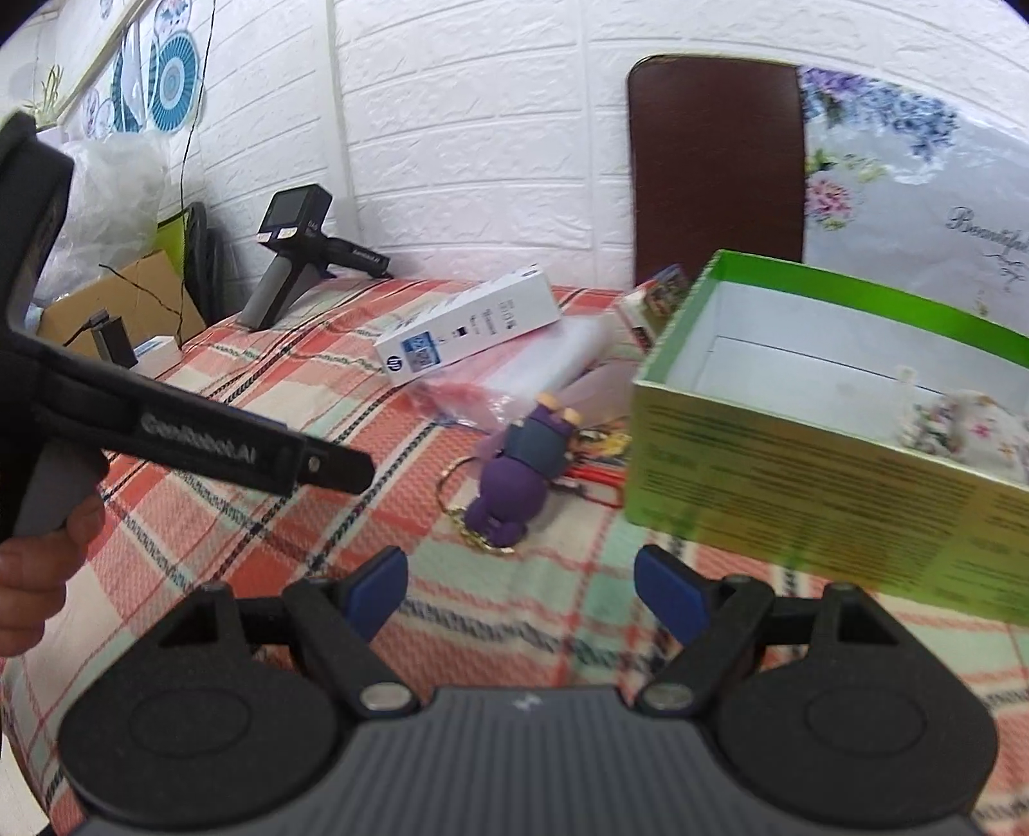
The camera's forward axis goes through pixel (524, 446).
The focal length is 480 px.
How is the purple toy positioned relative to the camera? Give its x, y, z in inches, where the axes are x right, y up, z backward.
0.1, -0.2, -7.8
